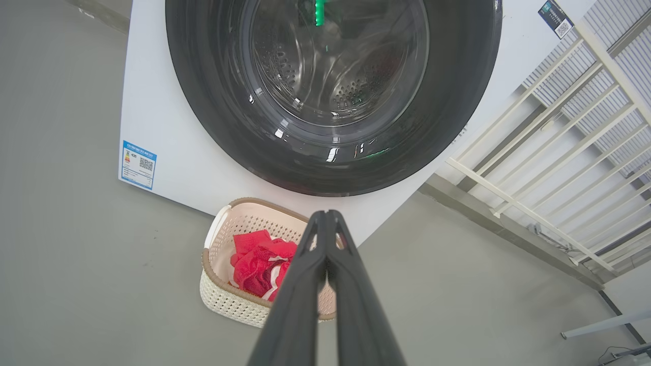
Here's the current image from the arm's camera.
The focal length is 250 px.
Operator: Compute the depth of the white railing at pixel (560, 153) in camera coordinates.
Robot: Estimated at 139.0 centimetres.
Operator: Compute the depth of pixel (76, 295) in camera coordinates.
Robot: Estimated at 36.0 centimetres.
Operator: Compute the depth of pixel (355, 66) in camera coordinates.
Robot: Estimated at 43.4 centimetres.
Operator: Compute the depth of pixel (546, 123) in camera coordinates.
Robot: Estimated at 131.0 centimetres.
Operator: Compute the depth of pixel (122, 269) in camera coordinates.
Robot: Estimated at 42.0 centimetres.
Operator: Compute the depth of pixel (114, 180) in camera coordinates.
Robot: Estimated at 50.4 centimetres.
